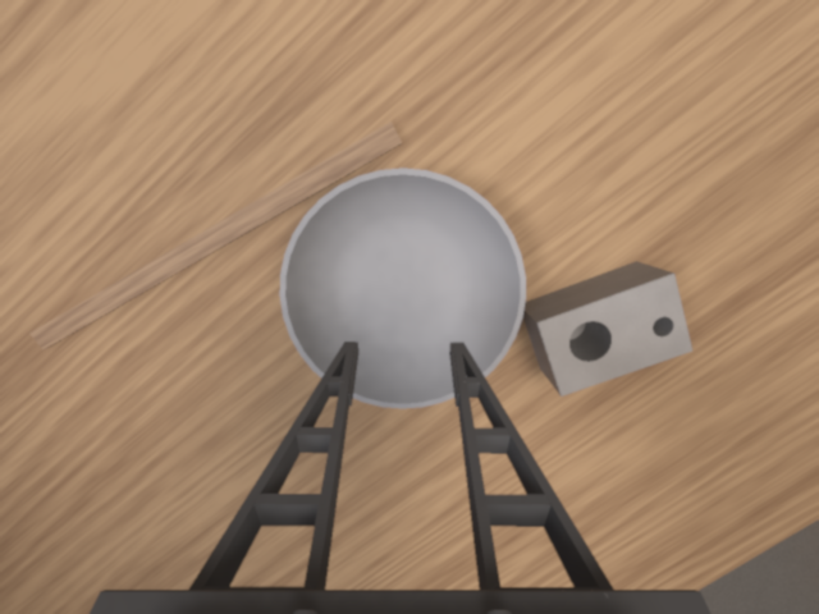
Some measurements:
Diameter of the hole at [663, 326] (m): 0.011
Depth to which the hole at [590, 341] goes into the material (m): 0.035
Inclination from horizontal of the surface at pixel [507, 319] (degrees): 61
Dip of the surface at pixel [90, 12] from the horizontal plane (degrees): 0
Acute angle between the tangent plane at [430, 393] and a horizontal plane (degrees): 62
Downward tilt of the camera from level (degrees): 75
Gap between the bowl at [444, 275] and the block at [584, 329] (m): 0.006
